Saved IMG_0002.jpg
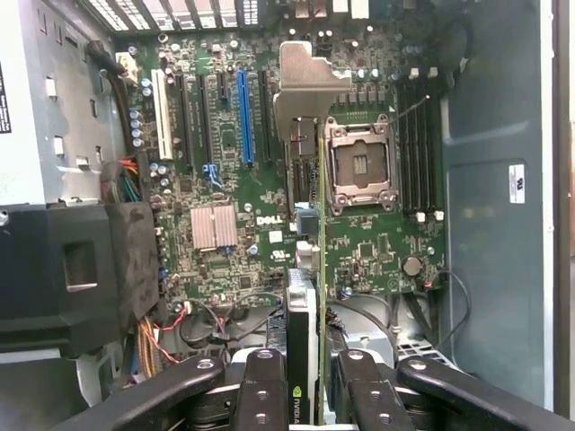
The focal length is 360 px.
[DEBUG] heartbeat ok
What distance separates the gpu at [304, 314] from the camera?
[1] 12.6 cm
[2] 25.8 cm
[1] 12.6 cm
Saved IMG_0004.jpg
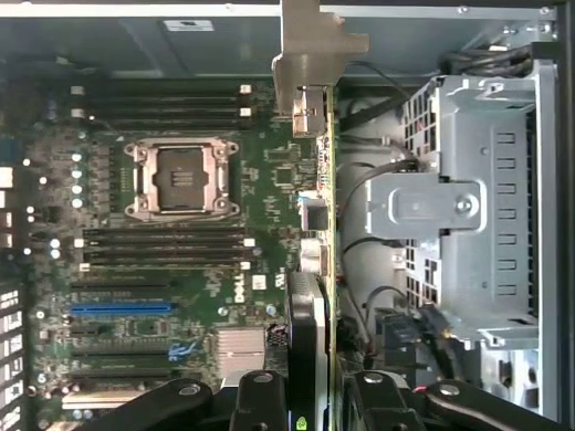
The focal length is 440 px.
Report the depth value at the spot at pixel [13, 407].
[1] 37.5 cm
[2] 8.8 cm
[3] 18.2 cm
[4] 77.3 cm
[1] 37.5 cm
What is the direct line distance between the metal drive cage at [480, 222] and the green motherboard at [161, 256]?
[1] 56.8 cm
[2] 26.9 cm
[2] 26.9 cm
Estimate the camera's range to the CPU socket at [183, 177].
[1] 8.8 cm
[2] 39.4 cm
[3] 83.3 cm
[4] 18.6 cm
[2] 39.4 cm
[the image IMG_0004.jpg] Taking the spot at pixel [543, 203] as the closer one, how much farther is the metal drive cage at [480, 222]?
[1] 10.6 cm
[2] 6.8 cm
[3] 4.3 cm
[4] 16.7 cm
[2] 6.8 cm
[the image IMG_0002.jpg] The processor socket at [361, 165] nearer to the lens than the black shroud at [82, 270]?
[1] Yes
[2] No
[2] No
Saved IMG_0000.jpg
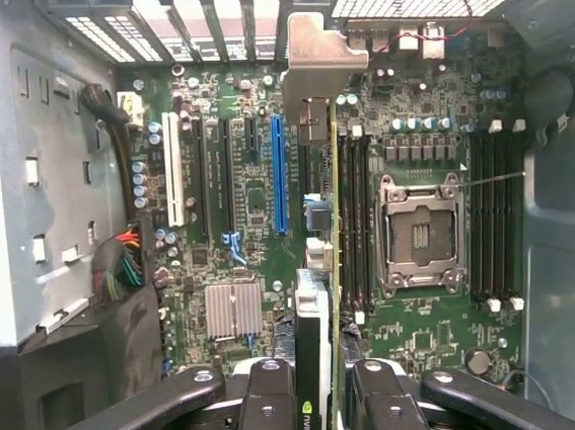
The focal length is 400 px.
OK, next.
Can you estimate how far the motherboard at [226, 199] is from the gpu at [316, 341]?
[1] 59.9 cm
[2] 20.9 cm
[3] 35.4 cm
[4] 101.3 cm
[2] 20.9 cm
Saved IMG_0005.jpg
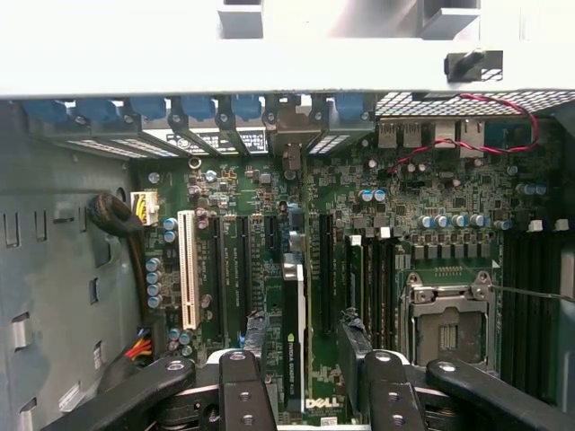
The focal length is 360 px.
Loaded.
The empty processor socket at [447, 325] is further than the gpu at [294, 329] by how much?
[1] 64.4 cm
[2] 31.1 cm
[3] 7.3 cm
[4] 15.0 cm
[3] 7.3 cm
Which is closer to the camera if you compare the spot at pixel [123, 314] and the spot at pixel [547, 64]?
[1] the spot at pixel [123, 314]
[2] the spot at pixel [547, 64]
[2] the spot at pixel [547, 64]
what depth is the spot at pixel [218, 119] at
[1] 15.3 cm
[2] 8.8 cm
[1] 15.3 cm
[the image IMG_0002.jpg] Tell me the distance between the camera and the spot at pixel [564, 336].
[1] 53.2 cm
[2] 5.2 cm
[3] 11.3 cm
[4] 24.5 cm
[4] 24.5 cm
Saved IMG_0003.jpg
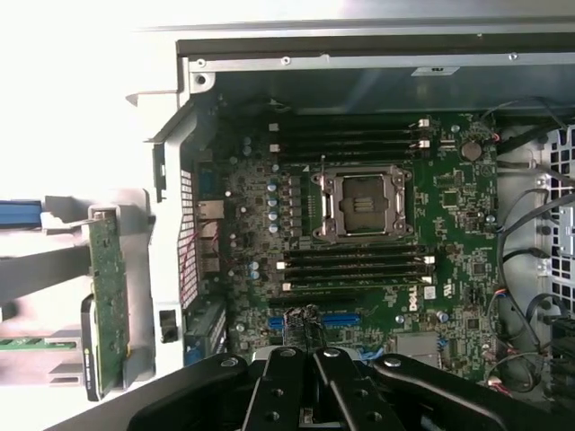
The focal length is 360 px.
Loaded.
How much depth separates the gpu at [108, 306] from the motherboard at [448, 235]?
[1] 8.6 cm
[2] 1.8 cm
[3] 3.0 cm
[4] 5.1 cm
[4] 5.1 cm
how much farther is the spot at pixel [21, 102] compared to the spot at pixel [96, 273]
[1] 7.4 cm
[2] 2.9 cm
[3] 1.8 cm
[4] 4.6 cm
[1] 7.4 cm
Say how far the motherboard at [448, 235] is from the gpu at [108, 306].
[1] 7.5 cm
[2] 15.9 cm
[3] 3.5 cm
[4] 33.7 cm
[4] 33.7 cm
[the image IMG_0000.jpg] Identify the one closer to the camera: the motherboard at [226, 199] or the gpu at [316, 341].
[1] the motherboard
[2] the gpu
[2] the gpu
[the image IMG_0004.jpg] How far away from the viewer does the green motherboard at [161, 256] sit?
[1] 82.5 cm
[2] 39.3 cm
[2] 39.3 cm
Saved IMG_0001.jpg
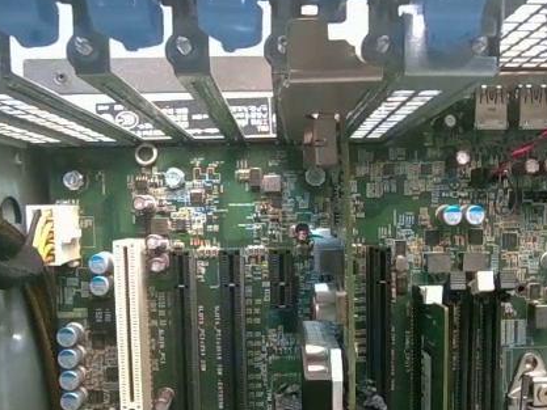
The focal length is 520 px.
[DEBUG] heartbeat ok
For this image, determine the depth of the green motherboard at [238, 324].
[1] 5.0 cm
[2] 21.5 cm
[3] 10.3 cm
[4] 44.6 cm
[2] 21.5 cm
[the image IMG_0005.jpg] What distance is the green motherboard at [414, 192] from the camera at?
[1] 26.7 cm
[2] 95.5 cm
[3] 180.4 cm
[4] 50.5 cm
[1] 26.7 cm
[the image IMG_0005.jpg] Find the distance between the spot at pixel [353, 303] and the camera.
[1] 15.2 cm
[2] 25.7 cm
[2] 25.7 cm
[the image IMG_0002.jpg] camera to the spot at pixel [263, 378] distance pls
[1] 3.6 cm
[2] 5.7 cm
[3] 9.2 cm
[3] 9.2 cm
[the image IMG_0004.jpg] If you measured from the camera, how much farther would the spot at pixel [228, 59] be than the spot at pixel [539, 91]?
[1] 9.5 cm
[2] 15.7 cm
[1] 9.5 cm
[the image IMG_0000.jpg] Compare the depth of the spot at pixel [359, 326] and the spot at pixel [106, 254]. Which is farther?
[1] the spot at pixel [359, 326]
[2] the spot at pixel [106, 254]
[1] the spot at pixel [359, 326]
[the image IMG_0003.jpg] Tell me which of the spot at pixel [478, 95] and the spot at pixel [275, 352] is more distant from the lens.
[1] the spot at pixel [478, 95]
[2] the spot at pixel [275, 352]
[1] the spot at pixel [478, 95]
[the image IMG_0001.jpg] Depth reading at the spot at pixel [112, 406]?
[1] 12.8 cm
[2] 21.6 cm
[2] 21.6 cm
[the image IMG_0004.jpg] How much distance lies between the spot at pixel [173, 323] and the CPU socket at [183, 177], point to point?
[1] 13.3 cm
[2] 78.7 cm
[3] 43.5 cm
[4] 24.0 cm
[1] 13.3 cm
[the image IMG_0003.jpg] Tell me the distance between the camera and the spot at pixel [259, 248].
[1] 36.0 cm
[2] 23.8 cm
[1] 36.0 cm
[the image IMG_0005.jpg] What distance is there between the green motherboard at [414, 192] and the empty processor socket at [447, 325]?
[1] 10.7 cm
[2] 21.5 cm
[1] 10.7 cm
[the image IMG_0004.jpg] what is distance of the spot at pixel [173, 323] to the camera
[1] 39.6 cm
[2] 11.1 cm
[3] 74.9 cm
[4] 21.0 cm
[1] 39.6 cm
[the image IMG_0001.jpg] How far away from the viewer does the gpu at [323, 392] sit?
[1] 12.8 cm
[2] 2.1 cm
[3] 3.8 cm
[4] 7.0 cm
[1] 12.8 cm
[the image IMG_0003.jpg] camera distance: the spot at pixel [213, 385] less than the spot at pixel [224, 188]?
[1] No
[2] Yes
[2] Yes
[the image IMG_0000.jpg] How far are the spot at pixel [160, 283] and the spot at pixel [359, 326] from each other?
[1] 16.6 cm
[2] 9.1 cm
[1] 16.6 cm
